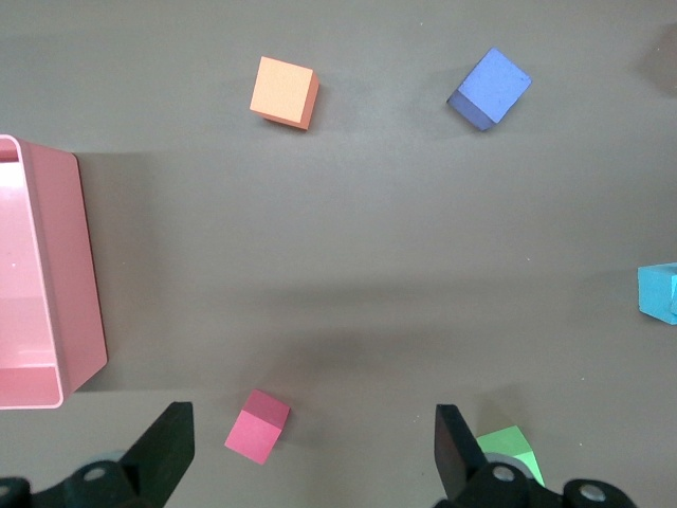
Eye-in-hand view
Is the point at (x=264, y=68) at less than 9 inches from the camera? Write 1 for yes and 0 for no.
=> 0
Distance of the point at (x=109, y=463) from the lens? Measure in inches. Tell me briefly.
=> Measured from the camera, the point at (x=109, y=463) is 4.3 inches away.
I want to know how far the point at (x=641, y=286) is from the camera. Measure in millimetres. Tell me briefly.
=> Along the camera's viewing axis, the point at (x=641, y=286) is 528 millimetres out.
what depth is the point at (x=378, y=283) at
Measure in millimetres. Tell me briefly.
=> The z-distance from the camera to the point at (x=378, y=283) is 552 millimetres.
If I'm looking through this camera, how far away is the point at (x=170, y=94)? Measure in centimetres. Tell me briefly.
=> Measured from the camera, the point at (x=170, y=94) is 52.8 centimetres away.
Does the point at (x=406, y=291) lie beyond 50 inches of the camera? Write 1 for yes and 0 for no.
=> 0
